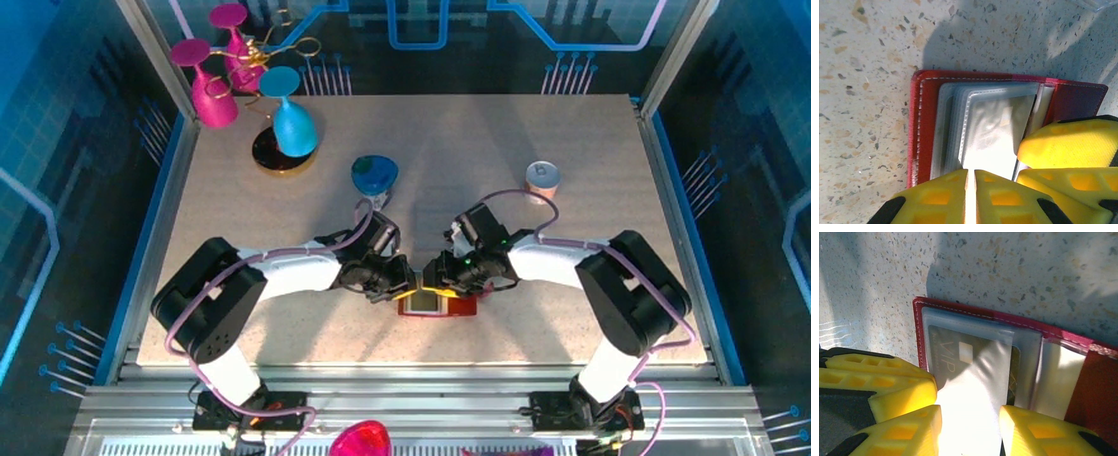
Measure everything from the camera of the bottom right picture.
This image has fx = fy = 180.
How far do I need to slide sideways to line up with the dark VIP card at (954,355)?
left by 1.0 centimeters

What move in the gripper's own frame would carry the fingertips to the open red card holder at (1092,390)?
1: right by 4.3 centimeters; up by 2.9 centimeters; back by 1.6 centimeters
2: left by 4.3 centimeters; down by 2.9 centimeters; back by 1.6 centimeters
3: left by 4.3 centimeters; up by 2.9 centimeters; back by 1.6 centimeters
4: right by 4.3 centimeters; down by 2.9 centimeters; back by 1.6 centimeters
1

fingertips to the dark VIP card at (954,355), forward component along the gripper's pointing direction only?
1: 5.9 centimeters
2: 3.0 centimeters
2

